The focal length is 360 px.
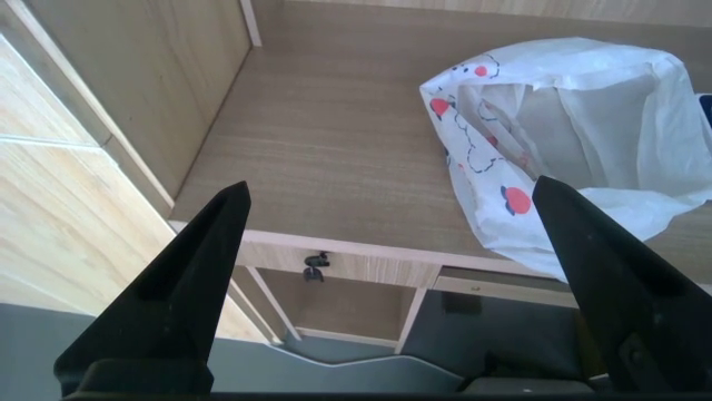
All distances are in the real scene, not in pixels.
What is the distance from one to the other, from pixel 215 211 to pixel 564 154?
475mm

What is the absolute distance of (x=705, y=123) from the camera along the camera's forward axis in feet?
1.24

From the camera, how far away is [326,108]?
506 mm

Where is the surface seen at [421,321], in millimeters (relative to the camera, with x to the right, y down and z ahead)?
(191, 325, 1056)

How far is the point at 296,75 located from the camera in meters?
0.55

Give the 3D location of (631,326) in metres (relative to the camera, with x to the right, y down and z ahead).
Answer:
(0.061, 0.026, 0.079)

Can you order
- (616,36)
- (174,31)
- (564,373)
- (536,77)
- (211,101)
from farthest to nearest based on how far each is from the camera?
(564,373) > (616,36) > (211,101) > (536,77) > (174,31)

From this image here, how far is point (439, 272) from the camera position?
18.58 inches

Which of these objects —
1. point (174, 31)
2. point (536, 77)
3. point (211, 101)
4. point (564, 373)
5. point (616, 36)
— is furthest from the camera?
point (564, 373)

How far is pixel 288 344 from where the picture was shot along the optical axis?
1.03 m

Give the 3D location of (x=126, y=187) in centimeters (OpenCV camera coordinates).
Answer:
(-23.4, -2.3, 36.9)

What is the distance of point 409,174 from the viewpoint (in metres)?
0.45

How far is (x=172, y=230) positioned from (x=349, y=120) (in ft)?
0.86

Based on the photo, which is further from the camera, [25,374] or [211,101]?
[25,374]

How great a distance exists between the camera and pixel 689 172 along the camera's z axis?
14.62 inches

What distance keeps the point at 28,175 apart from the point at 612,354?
0.49 meters

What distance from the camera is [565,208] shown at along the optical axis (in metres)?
0.10

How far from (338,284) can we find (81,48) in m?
0.80

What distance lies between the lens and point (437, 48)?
0.58m

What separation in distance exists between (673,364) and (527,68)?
42.9 cm

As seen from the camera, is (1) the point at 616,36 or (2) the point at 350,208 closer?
(2) the point at 350,208

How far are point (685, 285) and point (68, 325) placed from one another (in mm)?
1461

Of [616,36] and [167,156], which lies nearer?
[167,156]
